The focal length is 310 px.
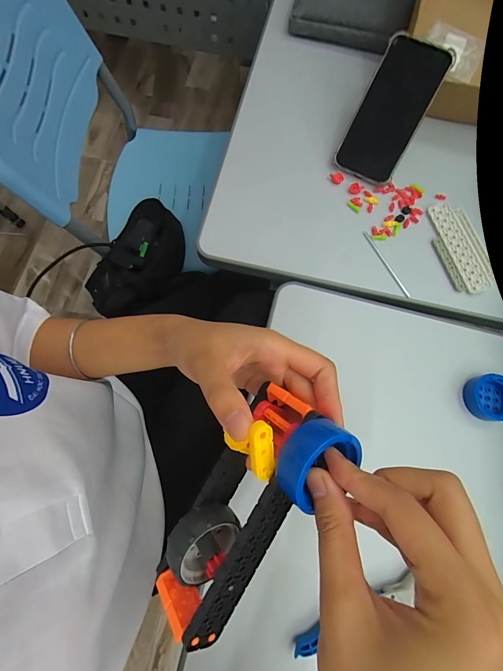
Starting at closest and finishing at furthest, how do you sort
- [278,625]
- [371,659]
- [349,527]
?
[371,659], [349,527], [278,625]

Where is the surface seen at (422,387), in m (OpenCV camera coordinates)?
(0.197, 0.060, 0.359)

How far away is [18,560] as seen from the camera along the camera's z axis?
0.169 meters

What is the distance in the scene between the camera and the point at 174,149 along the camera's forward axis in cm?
79.1

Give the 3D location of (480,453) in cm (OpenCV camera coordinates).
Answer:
(24.7, 12.7, 33.6)

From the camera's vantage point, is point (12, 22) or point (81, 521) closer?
point (81, 521)

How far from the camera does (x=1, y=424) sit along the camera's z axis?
182 millimetres

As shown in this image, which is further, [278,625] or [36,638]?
[278,625]

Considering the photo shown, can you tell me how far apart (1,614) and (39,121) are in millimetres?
672

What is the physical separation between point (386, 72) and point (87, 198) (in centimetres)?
105.1

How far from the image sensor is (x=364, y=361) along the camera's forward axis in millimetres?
373

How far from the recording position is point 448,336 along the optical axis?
14.19 inches

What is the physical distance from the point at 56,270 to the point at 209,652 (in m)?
1.027

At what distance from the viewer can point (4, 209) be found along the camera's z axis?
3.373 ft

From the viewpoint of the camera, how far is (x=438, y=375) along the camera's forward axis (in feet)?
1.167

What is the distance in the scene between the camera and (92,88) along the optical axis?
655 millimetres

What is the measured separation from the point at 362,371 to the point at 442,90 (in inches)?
15.07

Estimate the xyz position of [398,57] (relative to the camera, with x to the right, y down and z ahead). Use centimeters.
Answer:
(18.5, -35.0, 39.3)

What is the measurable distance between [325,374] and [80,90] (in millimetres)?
784

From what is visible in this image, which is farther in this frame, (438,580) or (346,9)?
(346,9)

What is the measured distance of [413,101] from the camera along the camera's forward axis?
0.395 m

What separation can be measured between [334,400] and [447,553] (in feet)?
0.313

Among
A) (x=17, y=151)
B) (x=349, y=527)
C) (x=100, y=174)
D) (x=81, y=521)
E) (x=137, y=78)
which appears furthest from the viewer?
(x=137, y=78)
